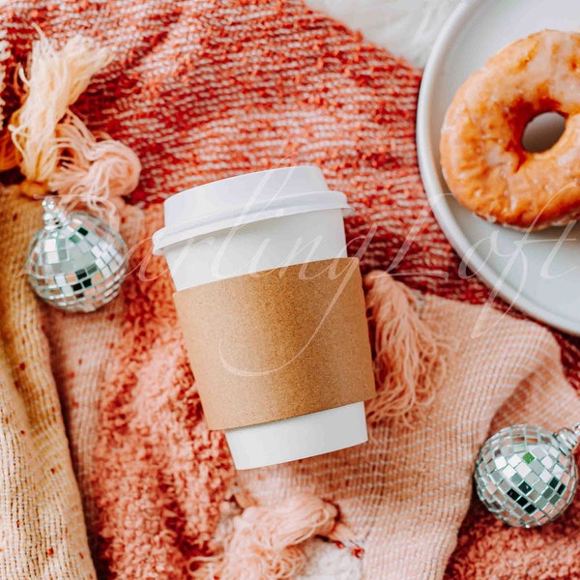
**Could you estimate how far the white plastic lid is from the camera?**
18.4 inches

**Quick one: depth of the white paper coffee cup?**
18.5 inches

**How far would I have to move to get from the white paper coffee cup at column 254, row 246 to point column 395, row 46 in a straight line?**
6.2 inches

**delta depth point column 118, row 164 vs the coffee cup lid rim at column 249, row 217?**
3.2 inches

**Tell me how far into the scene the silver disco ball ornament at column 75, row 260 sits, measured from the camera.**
20.3 inches

